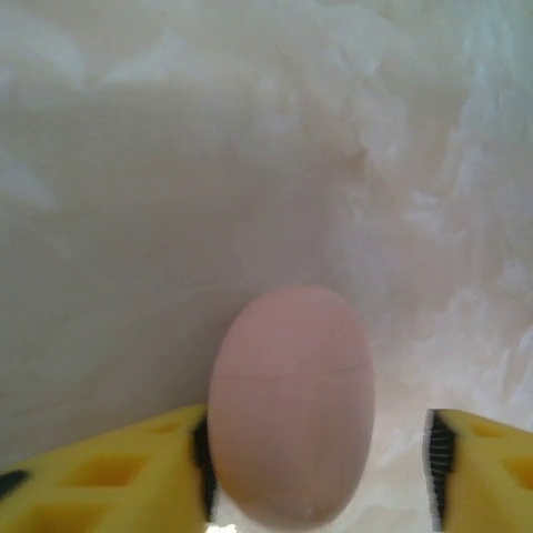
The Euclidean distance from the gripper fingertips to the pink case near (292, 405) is 2cm.
